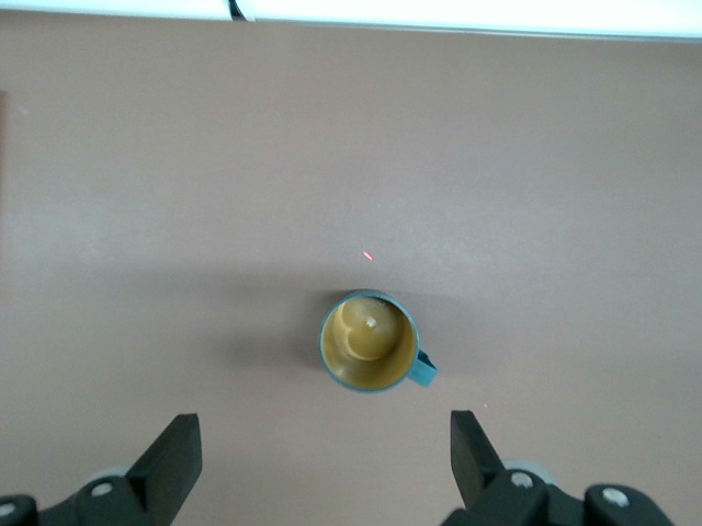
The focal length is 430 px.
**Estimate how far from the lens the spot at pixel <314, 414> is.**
Around 44.0 cm.

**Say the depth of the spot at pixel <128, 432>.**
Around 44.9 cm.

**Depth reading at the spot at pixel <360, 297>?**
Around 42.3 cm.

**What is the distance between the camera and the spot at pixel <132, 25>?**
Around 44.9 cm.

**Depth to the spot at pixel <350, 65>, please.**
Around 43.8 cm.

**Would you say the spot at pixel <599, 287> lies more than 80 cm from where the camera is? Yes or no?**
No.

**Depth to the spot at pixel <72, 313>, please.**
Around 45.1 cm.

